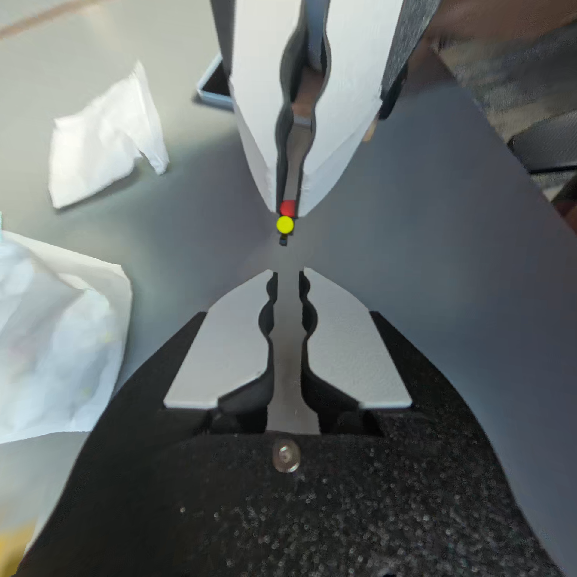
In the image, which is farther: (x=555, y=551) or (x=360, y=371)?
(x=555, y=551)

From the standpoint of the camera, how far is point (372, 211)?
0.682 feet

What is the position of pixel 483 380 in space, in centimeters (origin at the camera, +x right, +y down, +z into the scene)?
(12.7, 6.0, 15.8)

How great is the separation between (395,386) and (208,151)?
0.28 meters

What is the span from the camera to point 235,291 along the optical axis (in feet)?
0.35

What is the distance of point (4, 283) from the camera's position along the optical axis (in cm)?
12.8

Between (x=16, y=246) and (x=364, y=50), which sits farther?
(x=16, y=246)

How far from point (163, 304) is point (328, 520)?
20.3cm

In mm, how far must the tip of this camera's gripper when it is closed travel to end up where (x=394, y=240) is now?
106

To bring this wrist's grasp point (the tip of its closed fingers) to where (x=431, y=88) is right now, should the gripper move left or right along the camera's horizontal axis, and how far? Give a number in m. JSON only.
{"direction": "right", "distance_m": 0.141}

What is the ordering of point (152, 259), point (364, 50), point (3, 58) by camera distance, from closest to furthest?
point (364, 50)
point (152, 259)
point (3, 58)

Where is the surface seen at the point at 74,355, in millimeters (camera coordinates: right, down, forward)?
(-145, 45, 164)

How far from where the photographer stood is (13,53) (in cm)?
36.8

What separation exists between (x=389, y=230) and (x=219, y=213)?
153 millimetres

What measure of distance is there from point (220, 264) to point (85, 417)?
0.479 feet

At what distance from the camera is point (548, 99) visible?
1.06 meters

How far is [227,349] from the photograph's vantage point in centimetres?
7.9

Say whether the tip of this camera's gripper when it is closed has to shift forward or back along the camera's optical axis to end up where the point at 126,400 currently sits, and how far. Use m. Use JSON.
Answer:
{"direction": "back", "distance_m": 0.080}

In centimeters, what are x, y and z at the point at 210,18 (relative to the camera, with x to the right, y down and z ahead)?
(-10.4, -36.2, 32.5)

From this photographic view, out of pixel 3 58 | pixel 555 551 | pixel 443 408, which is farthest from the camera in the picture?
pixel 3 58

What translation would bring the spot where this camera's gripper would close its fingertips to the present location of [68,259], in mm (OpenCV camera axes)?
(-159, -12, 31)

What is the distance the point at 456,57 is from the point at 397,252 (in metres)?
1.70

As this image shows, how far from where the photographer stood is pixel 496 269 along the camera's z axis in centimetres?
17.9

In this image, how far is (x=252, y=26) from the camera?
3.79 inches

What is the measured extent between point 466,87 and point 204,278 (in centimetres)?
161.8

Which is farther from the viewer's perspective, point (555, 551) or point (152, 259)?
point (152, 259)

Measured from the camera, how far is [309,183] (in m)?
0.11
